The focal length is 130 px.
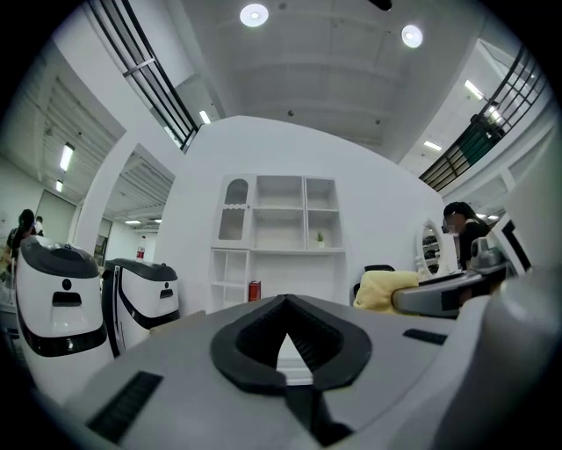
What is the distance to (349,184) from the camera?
4.484 ft

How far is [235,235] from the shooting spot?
3.042 feet

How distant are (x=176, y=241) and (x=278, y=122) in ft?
7.398

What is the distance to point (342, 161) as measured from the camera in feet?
4.854

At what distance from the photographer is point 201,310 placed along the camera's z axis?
103.0cm

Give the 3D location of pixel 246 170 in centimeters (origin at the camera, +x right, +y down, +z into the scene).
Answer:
(-44.7, -68.1, 149.1)

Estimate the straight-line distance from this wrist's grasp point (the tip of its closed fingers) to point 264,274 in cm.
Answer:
108.3

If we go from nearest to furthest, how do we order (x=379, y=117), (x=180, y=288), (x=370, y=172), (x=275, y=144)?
(x=180, y=288)
(x=370, y=172)
(x=275, y=144)
(x=379, y=117)

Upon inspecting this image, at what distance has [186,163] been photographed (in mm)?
1667

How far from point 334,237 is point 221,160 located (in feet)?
5.515

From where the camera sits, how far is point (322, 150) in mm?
1544

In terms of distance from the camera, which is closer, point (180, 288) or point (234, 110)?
point (180, 288)

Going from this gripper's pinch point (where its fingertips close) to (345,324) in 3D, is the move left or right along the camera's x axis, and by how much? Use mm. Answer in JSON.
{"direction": "right", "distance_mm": 24}

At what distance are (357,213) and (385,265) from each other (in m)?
0.587

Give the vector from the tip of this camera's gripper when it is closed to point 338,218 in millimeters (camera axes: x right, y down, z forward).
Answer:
(431, -120, 905)

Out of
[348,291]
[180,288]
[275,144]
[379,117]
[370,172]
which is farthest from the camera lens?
[379,117]

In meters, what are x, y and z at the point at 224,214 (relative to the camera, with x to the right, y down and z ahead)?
(-0.461, -0.092, 0.980)

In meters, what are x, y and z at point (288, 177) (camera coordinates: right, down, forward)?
(0.042, -0.429, 1.104)

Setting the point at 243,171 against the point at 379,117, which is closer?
the point at 243,171

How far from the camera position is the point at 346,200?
51.31 inches

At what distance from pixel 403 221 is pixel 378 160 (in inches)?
35.85

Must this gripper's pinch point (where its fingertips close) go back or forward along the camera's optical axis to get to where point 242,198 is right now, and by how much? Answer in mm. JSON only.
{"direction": "forward", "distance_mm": 912}

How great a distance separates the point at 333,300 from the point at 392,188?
1.484 m

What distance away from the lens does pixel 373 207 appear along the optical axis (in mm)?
1270

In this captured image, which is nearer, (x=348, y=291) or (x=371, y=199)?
(x=348, y=291)

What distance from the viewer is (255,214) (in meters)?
1.065

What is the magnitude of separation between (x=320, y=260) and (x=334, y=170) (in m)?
1.033
